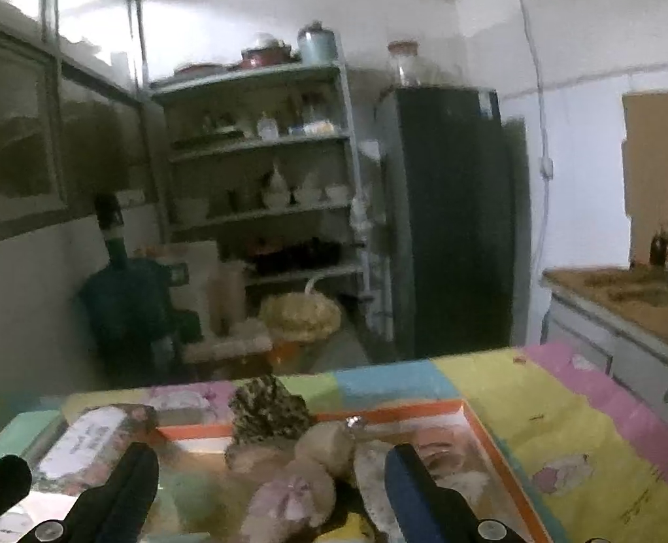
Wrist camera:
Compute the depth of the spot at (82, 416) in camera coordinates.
319 millimetres.
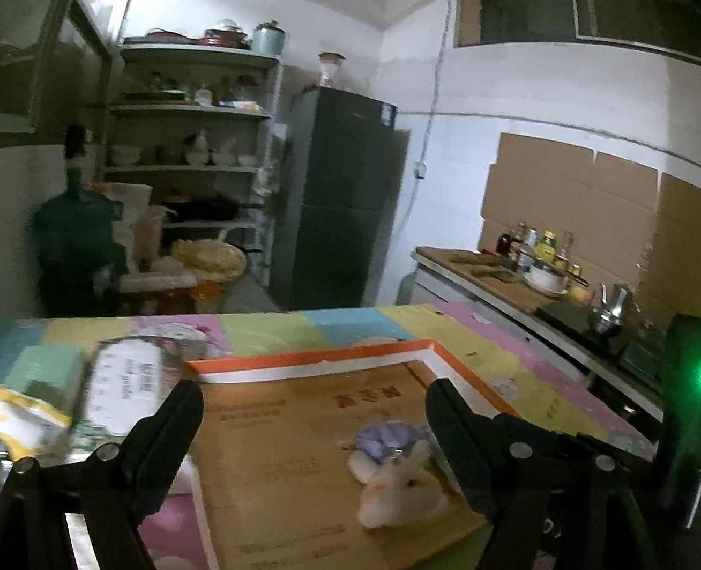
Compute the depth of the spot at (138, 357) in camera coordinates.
224 millimetres.
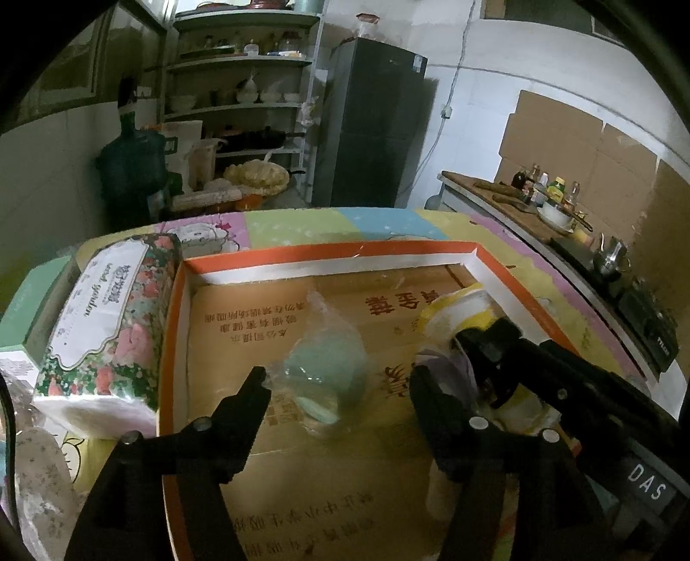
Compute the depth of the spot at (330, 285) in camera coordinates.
222 millimetres.
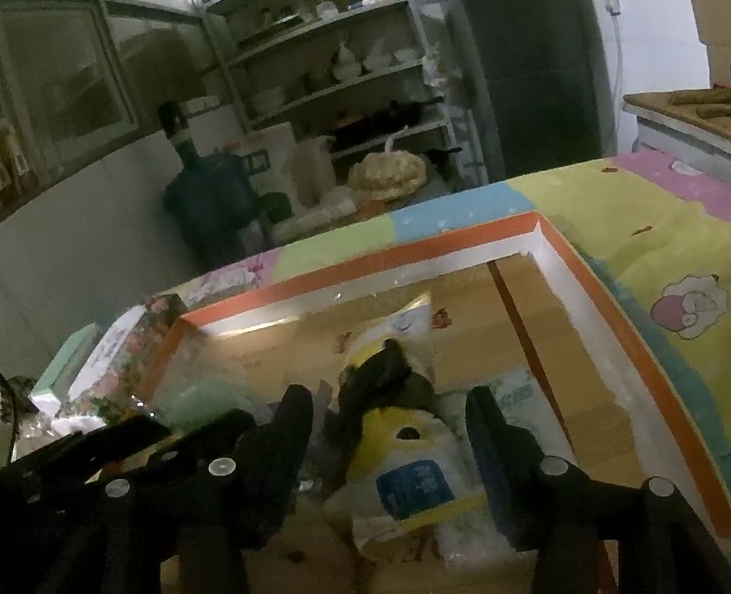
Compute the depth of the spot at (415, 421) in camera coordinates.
124 millimetres.
